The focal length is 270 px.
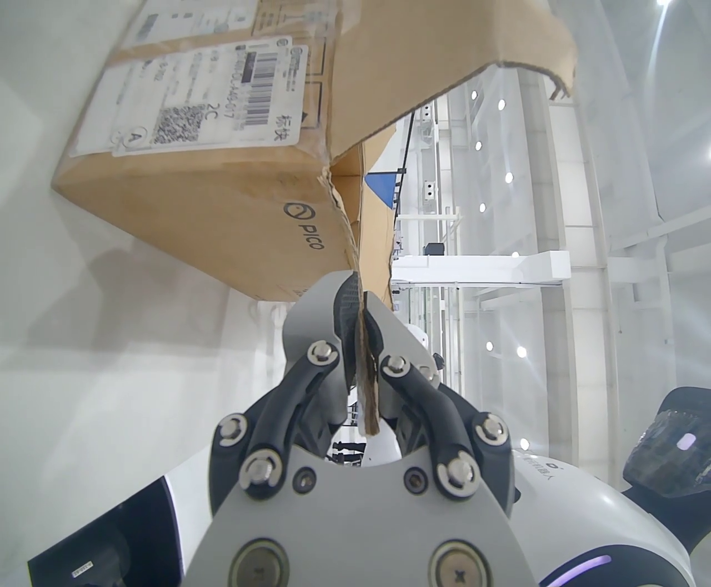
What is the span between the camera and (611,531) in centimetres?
27.9

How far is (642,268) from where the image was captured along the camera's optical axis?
4.040 m

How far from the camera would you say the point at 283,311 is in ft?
1.734

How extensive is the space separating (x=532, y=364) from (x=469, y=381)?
148.0 cm

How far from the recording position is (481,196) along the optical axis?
21.262ft

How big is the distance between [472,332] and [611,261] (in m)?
3.057

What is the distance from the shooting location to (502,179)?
5983 millimetres

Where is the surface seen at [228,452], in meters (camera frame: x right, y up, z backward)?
(-0.034, -0.040, -0.065)

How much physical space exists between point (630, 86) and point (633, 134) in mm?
780

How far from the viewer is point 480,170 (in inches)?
258.62

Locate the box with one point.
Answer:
[211,206]

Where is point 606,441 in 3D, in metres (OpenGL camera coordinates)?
(4.328, -2.637, -4.381)

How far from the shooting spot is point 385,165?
10.726 ft

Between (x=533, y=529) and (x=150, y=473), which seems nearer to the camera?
(x=150, y=473)

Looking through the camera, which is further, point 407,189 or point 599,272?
point 407,189

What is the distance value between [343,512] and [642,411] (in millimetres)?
6302

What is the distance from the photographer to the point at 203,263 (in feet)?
0.817

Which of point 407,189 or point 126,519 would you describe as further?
point 407,189
